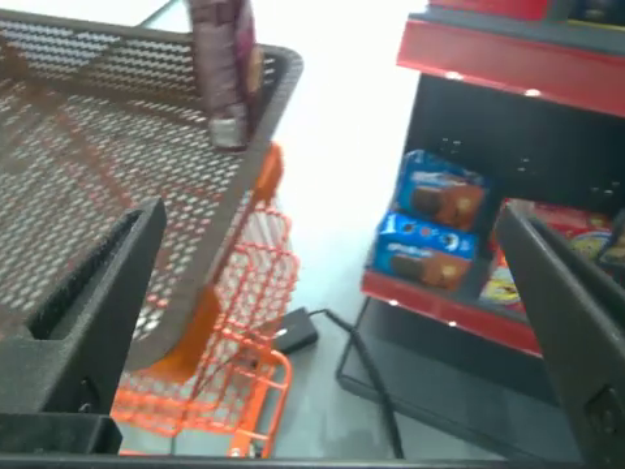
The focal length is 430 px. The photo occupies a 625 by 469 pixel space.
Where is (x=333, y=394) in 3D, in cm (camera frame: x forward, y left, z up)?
(100.5, -5.1, -37.3)

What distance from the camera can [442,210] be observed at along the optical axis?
2.360 ft

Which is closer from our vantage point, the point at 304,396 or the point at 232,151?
the point at 232,151

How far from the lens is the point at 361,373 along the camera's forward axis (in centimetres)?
98.6

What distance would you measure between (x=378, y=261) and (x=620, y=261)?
362mm

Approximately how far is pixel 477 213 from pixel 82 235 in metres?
0.572

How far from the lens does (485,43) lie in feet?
1.219

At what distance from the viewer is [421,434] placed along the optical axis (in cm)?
99.4

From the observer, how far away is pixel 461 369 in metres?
1.030

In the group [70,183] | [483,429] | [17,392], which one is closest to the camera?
[17,392]

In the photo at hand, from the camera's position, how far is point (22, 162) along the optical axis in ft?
1.401

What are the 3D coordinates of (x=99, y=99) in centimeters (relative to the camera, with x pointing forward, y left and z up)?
(49.2, 24.7, 15.7)

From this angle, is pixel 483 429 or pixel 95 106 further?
pixel 483 429

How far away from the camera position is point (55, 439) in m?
0.061

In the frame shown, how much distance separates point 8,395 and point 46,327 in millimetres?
17

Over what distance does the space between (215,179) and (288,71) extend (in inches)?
5.17

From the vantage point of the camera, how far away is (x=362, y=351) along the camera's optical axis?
1001mm
